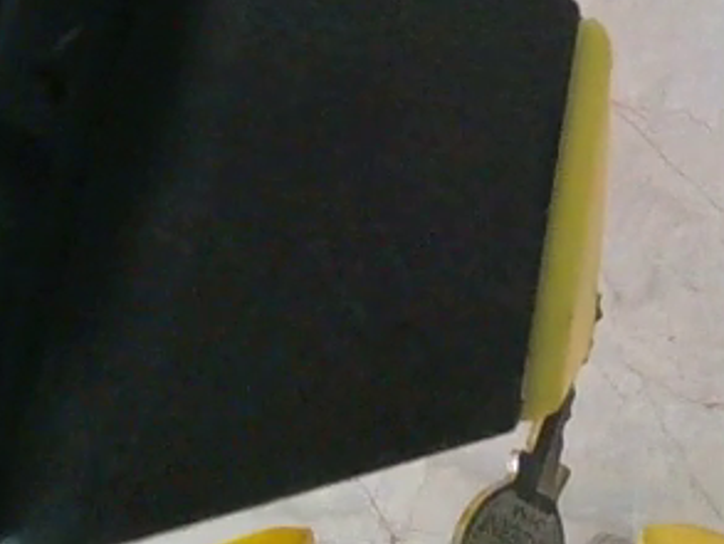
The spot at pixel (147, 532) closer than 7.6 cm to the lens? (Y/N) Y
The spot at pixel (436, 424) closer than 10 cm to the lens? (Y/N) Y
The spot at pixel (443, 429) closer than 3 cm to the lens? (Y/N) N
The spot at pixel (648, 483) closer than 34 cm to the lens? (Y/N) Y
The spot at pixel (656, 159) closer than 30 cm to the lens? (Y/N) Y
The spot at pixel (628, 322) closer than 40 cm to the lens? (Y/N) Y
